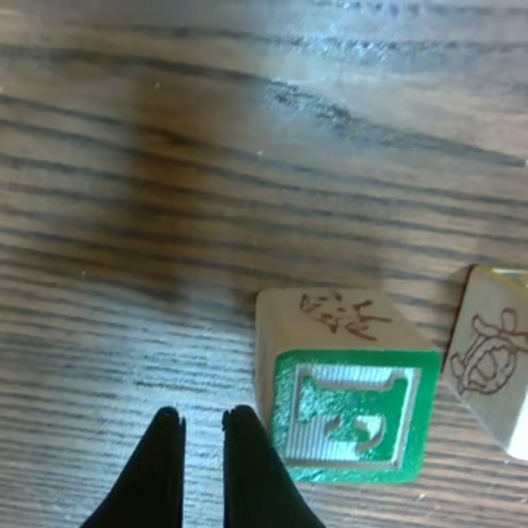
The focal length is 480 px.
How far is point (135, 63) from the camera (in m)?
0.098
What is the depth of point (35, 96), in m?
0.100
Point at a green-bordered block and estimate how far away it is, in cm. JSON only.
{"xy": [348, 365], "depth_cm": 8.6}
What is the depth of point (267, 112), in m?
0.100
